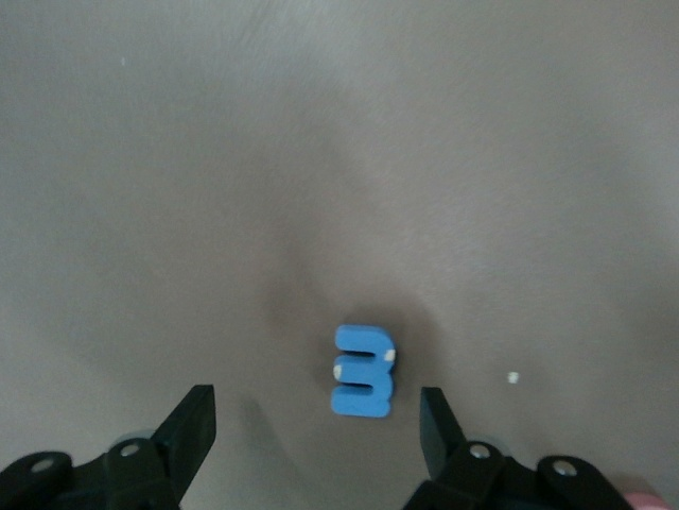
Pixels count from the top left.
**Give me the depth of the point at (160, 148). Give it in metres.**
0.159 metres

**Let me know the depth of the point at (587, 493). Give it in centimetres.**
9.1 centimetres

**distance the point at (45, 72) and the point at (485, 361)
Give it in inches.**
8.2 inches

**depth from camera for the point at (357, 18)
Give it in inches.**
5.9 inches

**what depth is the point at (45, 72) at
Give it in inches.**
6.1 inches

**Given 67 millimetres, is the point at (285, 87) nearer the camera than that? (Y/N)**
N

